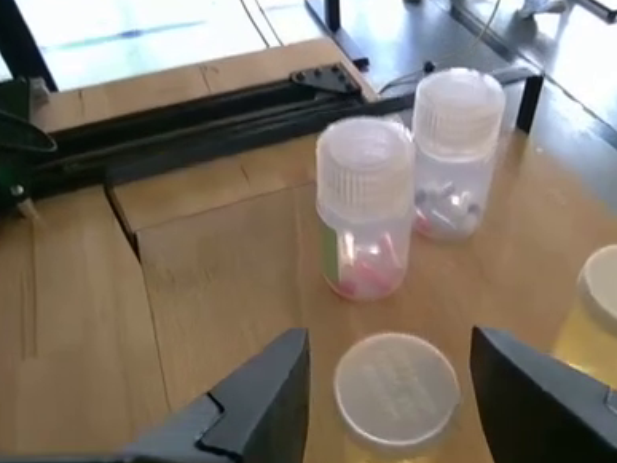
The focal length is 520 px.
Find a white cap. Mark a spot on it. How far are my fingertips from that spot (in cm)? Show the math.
Where the fingertips would meet: at (399, 346), depth ≈ 10.9 cm
White cap: at (394, 382), depth ≈ 10.8 cm
Ahead = object depth − fingertip depth = 10.8 − 10.9 = -0.1 cm
Right of the fingertips ≈ -0.1 cm
Down from the fingertips ≈ 0.7 cm
Distance = √(ahead² + right² + down²) = √((-0.1)² + (-0.1)² + 0.7²) = 0.7 cm
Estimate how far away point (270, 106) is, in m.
0.54
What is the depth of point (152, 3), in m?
2.83
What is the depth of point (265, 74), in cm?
58.6
